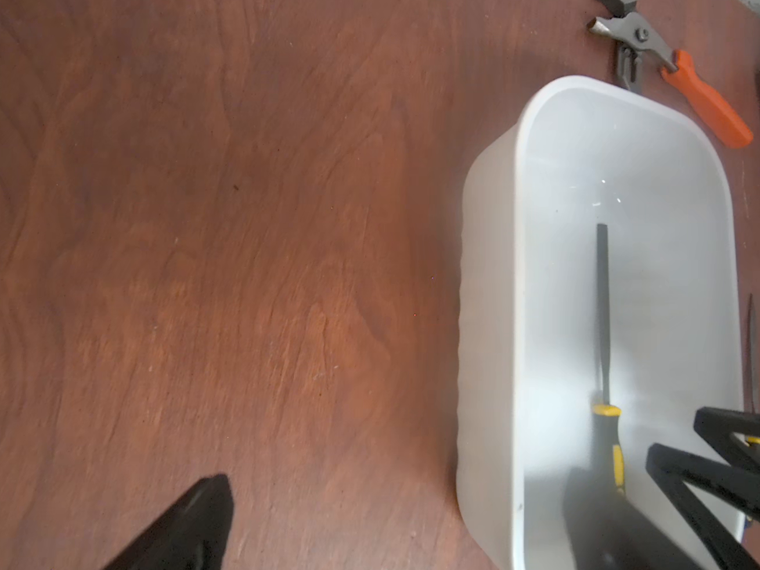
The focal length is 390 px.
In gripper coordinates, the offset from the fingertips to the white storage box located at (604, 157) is 0.14 m to the right, 0.03 m up and 0.20 m forward.
